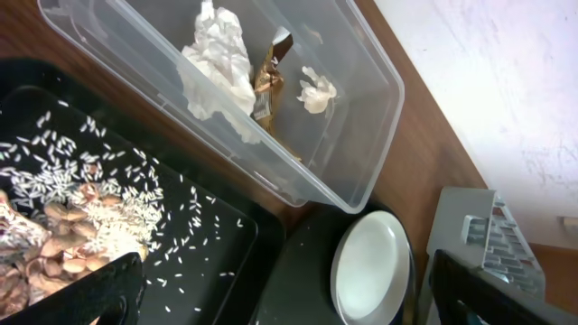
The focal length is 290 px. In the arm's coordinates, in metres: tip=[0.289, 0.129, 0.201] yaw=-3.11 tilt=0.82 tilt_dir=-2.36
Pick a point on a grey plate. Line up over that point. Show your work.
Grey plate: at (370, 271)
Going straight down, the gripper lands at: (142, 212)
Offset right in the image ≈ 0.342 m
Offset up in the image ≈ -0.113 m
Image right, in the arm's axes = (cos(yaw), sin(yaw)) = (cos(-3.11), sin(-3.11)) = (-1.000, -0.032)
Image up, in the arm's axes = (-sin(yaw), cos(yaw)) = (0.032, -1.000)
Move = offset right × image right + offset up × image up = 0.342 × (-1.000, -0.032) + (-0.113) × (0.032, -1.000) = (-0.346, 0.102) m
New position = tip + move = (0.289, 0.129) + (-0.346, 0.102) = (-0.057, 0.231) m
Length of the move = √((-0.346)² + 0.102²) = 0.361 m
Lined up to begin with (within 0.02 m)? 0.361 ≥ 0.02, so no
